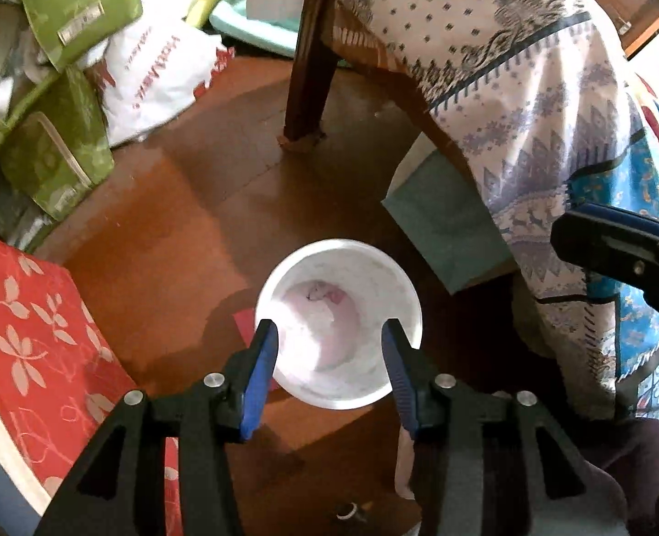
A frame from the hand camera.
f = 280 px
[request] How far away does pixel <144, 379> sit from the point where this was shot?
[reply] around 384 mm
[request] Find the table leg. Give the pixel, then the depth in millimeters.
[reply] <304, 84>, 372 mm
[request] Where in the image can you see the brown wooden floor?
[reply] <202, 198>
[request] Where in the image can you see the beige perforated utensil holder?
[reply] not in view
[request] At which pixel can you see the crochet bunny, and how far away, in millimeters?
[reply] crochet bunny not found
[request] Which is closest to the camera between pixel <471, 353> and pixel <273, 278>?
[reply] pixel <273, 278>
